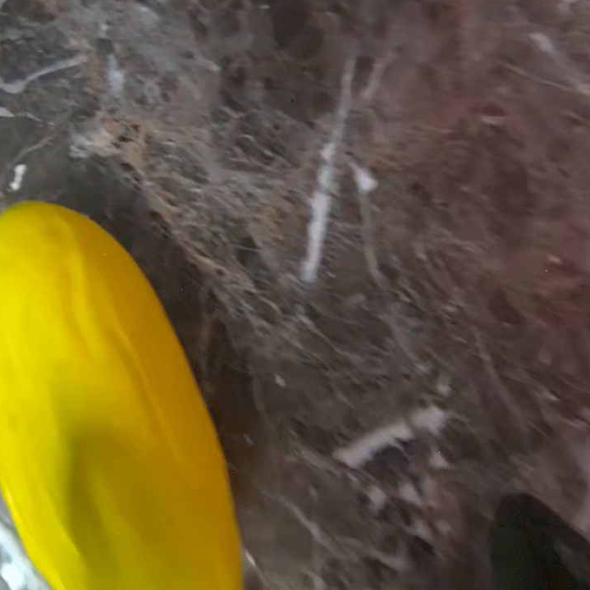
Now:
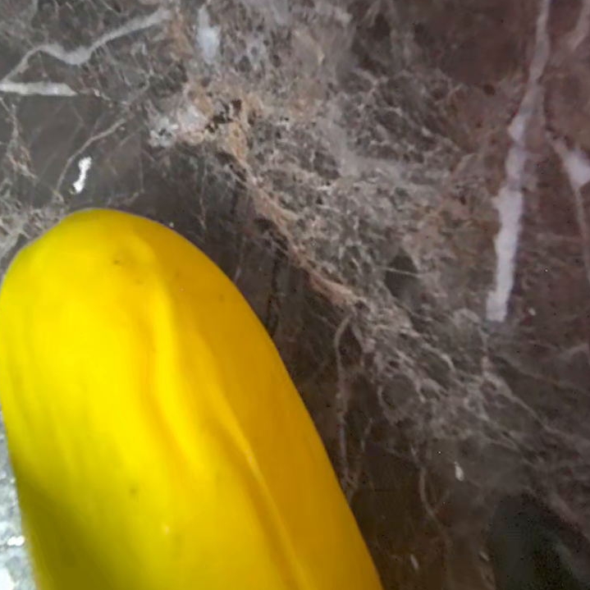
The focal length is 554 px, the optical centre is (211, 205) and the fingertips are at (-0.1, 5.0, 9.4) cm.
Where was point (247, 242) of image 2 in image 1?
[141, 228]
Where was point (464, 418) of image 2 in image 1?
[284, 345]
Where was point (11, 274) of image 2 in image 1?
out of view
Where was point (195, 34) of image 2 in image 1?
[106, 75]
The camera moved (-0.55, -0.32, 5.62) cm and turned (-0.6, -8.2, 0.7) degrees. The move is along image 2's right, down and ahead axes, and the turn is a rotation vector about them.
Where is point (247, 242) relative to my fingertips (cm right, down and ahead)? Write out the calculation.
Same point in image 1: (141, 228)
Lens distortion: small
Without the rotation = (141, 228) rotated by (0.6, 8.2, -0.7) degrees = (221, 222)
Parallax in x = 221 - 247 = -26 px
Pixels from centre = 221 - 211 = 10 px
Depth = (focal length * move right - pixels from centre * move ahead) / parallax = (554 * (-0.55) - 10 * 5.62) / (-26) = (-304.7 - 56.2) / (-26) = -360.9 / (-26) = 13.9 cm
Right of the camera = (x - centre x) * depth / focal length = (247 - 211) * 13.9 / 554 = 0.9 cm
Down from the camera = (y - centre y) * depth / focal length = (242 - 205) * 13.9 / 554 = 0.9 cm
Offset = (right, down, depth) - fingertips = (0.9, 0.9, 13.9) - (-0.1, 5.0, 9.4) = (1.0, -4.1, 4.5) cm
Is that point where the fingertips would close? no
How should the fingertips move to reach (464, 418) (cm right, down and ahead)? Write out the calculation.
Same point in image 1: (284, 345)
Lens distortion: small
Without the rotation = (284, 345) rotated by (0.6, 8.2, -0.7) degrees = (368, 342)
Parallax in x = 368 - 464 = -96 px
Pixels from centre = 368 - 211 = 157 px
Depth = (focal length * move right - pixels from centre * move ahead) / parallax = (554 * (-0.55) - 157 * 5.62) / (-96) = (-304.7 - 882.34) / (-96) = -1187.04 / (-96) = 12.4 cm
Right of the camera: about 5.7 cm
Down from the camera: about 4.5 cm
Offset = (right, down, depth) - fingertips = (5.7, 4.5, 12.4) - (-0.1, 5.0, 9.4) = (5.8, -0.5, 3.0) cm
Is that point where the fingertips would close? no
